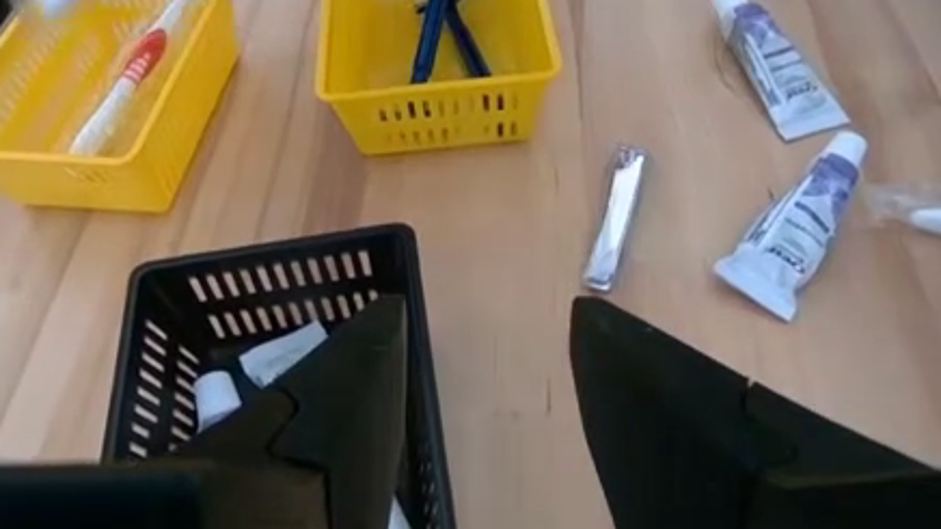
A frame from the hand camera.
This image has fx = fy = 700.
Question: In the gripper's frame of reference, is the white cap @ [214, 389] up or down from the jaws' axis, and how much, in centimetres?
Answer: 10.3 cm down.

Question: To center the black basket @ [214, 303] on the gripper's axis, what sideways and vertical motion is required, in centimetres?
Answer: 9.9 cm to the left, 7.8 cm down.

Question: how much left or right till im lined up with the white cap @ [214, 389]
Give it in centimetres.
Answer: 9.4 cm to the left.

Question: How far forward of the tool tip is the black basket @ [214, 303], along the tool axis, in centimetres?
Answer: 16.0 cm.

